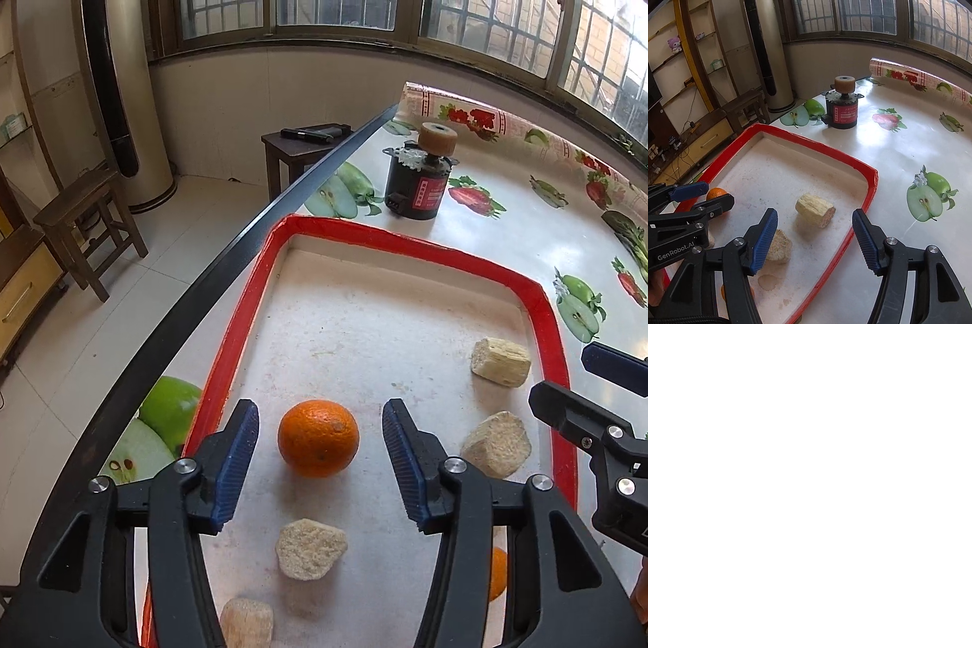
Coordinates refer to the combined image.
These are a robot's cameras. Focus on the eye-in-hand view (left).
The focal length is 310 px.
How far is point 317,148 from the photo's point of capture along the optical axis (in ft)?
3.097

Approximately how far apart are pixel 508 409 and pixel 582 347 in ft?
0.399

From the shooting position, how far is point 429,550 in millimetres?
119

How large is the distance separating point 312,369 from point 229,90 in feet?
5.395

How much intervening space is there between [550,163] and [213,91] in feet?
5.173

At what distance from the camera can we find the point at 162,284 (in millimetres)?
1203

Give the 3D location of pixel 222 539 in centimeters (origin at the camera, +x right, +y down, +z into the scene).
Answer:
(-4.9, 10.5, 11.7)

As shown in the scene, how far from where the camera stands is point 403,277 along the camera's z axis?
214mm

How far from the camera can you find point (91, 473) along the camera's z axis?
116 mm

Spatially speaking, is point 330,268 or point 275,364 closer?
point 275,364

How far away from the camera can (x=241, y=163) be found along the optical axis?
1.557m

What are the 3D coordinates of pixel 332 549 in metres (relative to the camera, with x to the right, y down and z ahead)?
(0.003, 0.088, 0.096)

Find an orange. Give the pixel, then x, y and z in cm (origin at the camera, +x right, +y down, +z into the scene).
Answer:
[319,437], at (-0.2, 4.6, 11.9)

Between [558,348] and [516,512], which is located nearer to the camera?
[516,512]

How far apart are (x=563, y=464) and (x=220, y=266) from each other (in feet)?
0.871

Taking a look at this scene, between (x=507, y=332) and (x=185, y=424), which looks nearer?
(x=185, y=424)

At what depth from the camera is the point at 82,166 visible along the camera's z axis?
3.955 ft

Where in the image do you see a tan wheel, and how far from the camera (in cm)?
(438, 139), 21.3 cm

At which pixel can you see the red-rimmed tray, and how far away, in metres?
(413,244), 0.200 metres

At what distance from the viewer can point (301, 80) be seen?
3.473 ft
